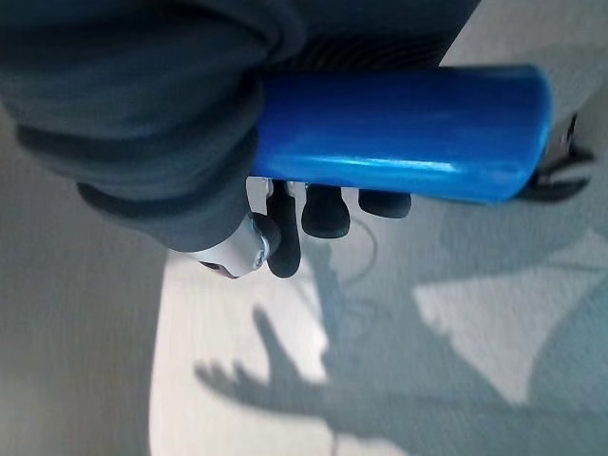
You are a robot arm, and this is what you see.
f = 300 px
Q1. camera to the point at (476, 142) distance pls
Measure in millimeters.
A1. 76 mm

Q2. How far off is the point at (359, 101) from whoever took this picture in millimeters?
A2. 85 mm

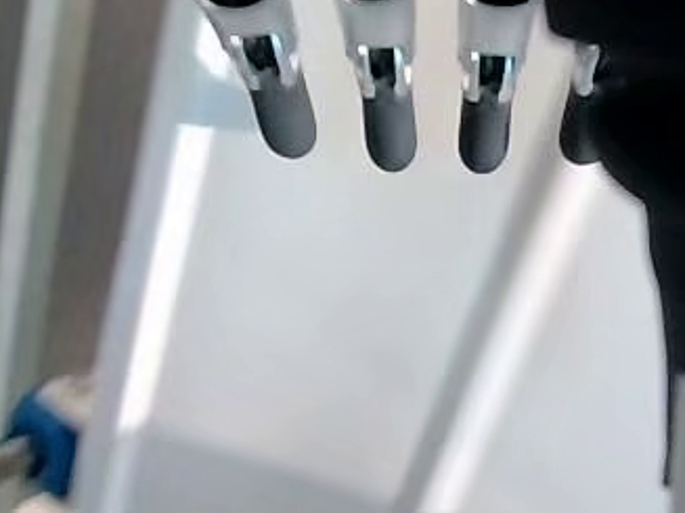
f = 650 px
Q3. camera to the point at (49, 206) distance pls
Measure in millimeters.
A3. 686 mm

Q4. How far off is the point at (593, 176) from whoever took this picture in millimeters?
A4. 197 mm

